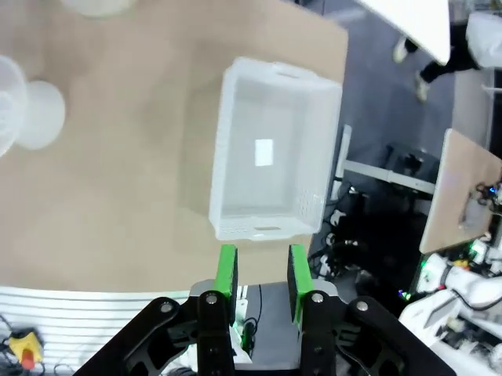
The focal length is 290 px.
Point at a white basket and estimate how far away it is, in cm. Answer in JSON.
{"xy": [278, 121], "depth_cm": 52.6}
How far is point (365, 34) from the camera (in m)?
1.668
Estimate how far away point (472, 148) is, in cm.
119.6
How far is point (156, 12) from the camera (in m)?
0.381
